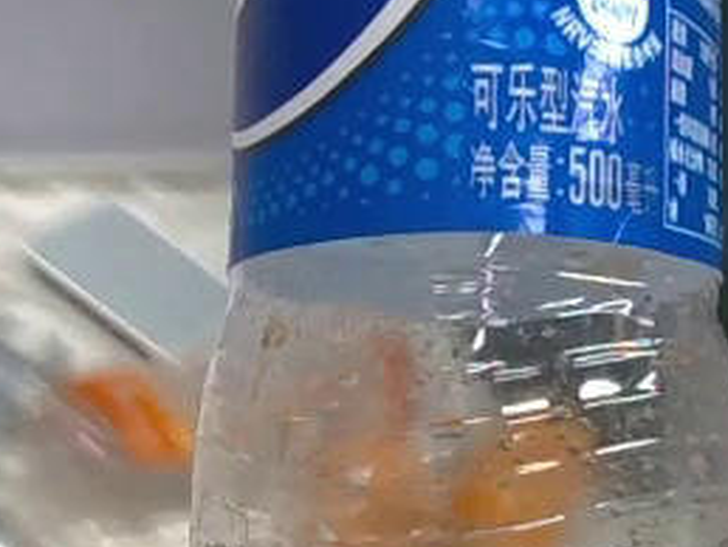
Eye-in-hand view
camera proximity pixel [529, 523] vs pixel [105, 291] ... pixel [529, 523]
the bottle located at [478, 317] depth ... 10.3 centimeters
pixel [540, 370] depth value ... 10.3 centimeters
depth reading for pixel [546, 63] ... 10.2 centimeters
